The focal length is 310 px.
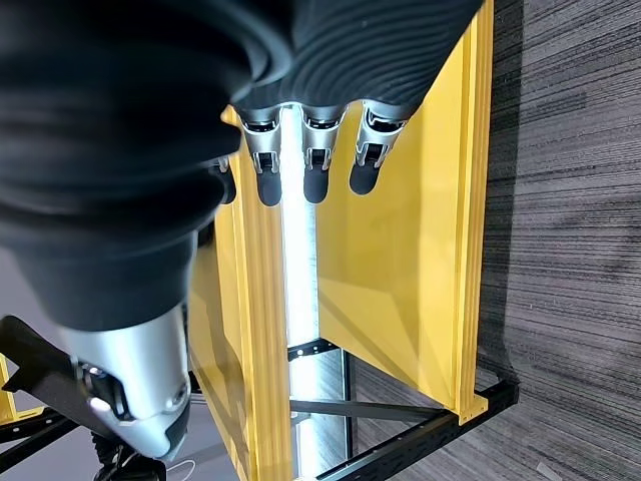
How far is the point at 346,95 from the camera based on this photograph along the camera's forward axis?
8.2cm

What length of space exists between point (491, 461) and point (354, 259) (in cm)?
47.7

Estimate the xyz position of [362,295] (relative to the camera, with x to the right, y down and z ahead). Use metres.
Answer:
(0.121, 0.083, 0.672)

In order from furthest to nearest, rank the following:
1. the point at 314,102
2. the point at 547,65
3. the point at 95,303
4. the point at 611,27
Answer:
the point at 547,65 > the point at 611,27 > the point at 314,102 > the point at 95,303

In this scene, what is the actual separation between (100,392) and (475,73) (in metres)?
0.51

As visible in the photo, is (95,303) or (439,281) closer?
(95,303)

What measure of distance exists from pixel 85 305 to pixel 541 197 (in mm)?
598

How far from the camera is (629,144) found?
15.46 inches

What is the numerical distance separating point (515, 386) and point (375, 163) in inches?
23.44

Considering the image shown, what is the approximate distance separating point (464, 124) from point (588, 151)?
0.584ft

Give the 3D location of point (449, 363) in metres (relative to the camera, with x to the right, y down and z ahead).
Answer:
(0.220, 0.164, 0.483)

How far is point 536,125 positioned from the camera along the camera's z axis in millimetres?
482

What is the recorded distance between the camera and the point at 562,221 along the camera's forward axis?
1.537 feet

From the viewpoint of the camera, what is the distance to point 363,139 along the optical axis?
0.14 meters

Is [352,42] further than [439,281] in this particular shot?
No

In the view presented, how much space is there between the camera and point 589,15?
0.41 metres

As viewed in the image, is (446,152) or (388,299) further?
(388,299)

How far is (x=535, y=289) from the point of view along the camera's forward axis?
0.51 metres

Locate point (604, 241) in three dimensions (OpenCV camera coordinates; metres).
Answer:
(0.408, -0.020, 0.430)

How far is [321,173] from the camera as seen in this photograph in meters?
0.17

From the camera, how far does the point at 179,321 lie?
0.08 m

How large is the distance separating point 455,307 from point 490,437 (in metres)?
0.34

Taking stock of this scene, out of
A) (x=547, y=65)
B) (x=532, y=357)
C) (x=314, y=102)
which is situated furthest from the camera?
(x=532, y=357)
